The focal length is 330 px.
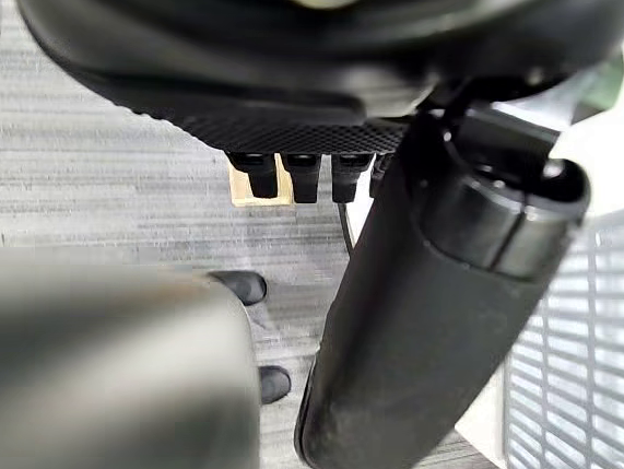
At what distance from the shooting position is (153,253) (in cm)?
62.3

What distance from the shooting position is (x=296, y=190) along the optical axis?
170 mm

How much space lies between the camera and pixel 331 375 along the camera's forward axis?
0.252 ft

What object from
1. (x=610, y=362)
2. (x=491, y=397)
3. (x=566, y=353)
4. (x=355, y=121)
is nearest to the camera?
(x=355, y=121)

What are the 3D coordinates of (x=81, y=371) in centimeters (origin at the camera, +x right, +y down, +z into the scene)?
(-8.6, 5.1, 12.8)

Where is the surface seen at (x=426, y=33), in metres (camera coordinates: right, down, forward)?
(0.014, -0.025, 0.041)

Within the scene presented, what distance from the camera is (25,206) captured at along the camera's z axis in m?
0.60

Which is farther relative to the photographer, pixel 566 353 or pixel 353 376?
pixel 566 353

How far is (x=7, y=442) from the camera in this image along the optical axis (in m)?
0.10

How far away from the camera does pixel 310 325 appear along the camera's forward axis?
0.65 metres

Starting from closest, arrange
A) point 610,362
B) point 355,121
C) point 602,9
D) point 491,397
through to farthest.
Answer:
point 602,9 → point 355,121 → point 610,362 → point 491,397

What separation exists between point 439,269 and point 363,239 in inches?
0.67

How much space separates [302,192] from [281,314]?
1.665 feet

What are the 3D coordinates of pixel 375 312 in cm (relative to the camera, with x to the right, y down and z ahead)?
(1.2, 1.5, 6.2)

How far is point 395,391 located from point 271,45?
0.07 metres

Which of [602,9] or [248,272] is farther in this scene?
[248,272]

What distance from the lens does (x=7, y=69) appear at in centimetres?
61.8

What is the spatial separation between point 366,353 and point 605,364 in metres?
0.23

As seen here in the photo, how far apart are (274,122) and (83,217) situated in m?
0.67

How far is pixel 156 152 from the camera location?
0.64m

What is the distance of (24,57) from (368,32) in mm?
828

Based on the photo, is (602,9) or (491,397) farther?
(491,397)

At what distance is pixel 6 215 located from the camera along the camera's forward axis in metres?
0.60
